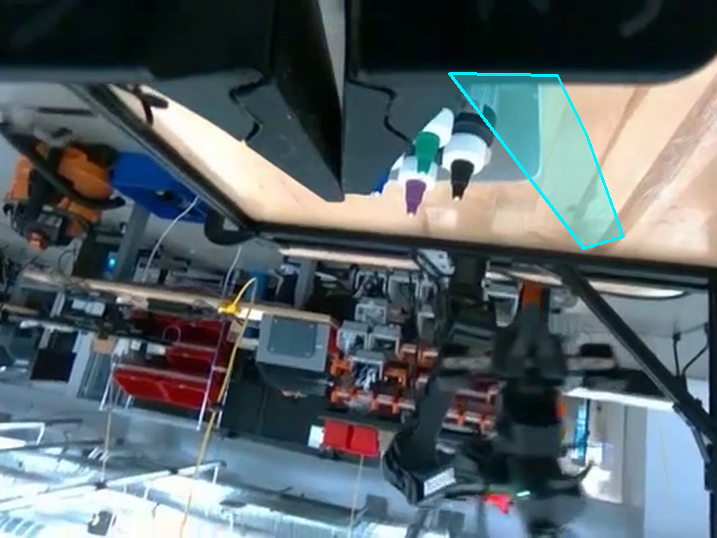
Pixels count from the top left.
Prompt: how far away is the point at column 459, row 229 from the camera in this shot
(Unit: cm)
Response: Roughly 68.6 cm.

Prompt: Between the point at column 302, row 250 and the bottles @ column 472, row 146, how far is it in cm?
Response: Roughly 60.4 cm.

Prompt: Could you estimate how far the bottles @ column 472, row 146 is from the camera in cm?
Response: Roughly 30.2 cm.

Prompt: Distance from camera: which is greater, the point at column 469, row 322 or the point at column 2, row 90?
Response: The point at column 2, row 90.

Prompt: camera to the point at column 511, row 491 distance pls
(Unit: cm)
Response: Roughly 47.0 cm.

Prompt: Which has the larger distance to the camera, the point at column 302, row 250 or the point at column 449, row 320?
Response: The point at column 302, row 250.

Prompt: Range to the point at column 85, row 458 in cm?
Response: Roughly 497.3 cm.

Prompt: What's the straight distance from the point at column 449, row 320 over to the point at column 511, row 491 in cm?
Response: Roughly 27.2 cm.

